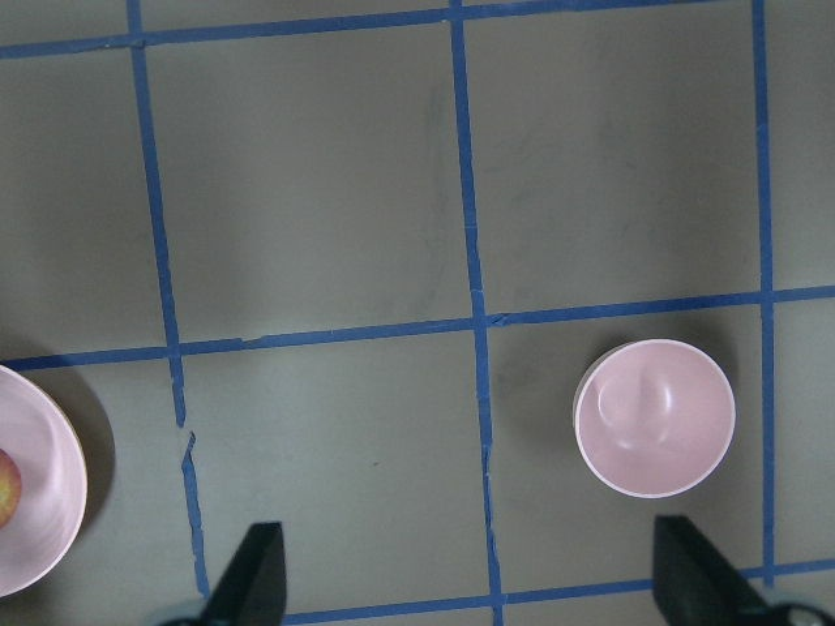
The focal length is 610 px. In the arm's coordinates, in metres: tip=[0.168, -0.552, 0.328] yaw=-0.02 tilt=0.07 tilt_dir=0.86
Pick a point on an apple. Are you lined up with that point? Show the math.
Apple: pixel (9, 475)
Where the gripper would land: (420, 366)
Gap right in the picture ~ -0.317 m
Gap up in the picture ~ -0.072 m
Picture right, in the arm's axes = (cos(yaw), sin(yaw)) = (cos(-0.02), sin(-0.02)) = (1.000, -0.020)
Picture up, in the arm's axes = (-sin(yaw), cos(yaw)) = (0.020, 1.000)
Move = gap right * picture right + gap up * picture up = -0.317 * (1.000, -0.020) + (-0.072) * (0.020, 1.000) = (-0.318, -0.066) m
Goal = tip + move = (0.168, -0.552) + (-0.318, -0.066) = (-0.150, -0.618) m
Length of the move = sqrt((-0.318)**2 + (-0.066)**2) = 0.325 m
Lined up (within 0.02 m)? 0.325 >= 0.02, so no
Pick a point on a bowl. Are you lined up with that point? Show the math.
Bowl: pixel (654, 401)
Where the gripper would land: (420, 366)
Gap right in the picture ~ 0.192 m
Gap up in the picture ~ -0.033 m
Picture right, in the arm's axes = (cos(yaw), sin(yaw)) = (cos(-0.02), sin(-0.02)) = (1.000, -0.020)
Picture up, in the arm's axes = (-sin(yaw), cos(yaw)) = (0.020, 1.000)
Move = gap right * picture right + gap up * picture up = 0.192 * (1.000, -0.020) + (-0.033) * (0.020, 1.000) = (0.191, -0.037) m
Goal = tip + move = (0.168, -0.552) + (0.191, -0.037) = (0.359, -0.589) m
Length of the move = sqrt(0.191**2 + (-0.037)**2) = 0.195 m
Lined up (within 0.02 m)? 0.195 >= 0.02, so no
